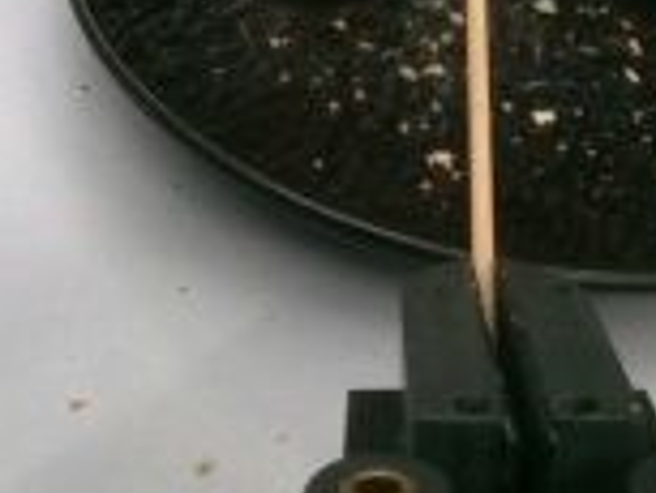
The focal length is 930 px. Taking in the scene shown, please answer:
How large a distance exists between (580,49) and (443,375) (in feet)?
0.47

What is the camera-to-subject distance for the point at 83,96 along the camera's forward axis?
0.20 metres

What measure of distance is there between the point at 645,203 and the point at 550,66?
46 millimetres

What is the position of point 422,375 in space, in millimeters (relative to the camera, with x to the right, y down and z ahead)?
(9, 12, 84)

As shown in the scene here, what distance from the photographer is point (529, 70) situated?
0.659ft

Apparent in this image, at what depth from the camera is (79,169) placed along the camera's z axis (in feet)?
0.62

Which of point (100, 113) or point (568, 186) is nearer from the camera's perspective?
point (568, 186)

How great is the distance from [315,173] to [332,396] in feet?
0.13

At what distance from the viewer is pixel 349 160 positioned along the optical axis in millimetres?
170

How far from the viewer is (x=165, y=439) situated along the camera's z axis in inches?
5.99

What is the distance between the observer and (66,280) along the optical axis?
0.17 meters

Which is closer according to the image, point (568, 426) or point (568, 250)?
point (568, 426)

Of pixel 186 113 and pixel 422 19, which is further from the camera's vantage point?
pixel 422 19

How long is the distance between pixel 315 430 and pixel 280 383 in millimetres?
11

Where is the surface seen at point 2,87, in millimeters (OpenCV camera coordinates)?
(-68, -33, 203)

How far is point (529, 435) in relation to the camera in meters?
0.08

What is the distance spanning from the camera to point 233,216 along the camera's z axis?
0.18 m
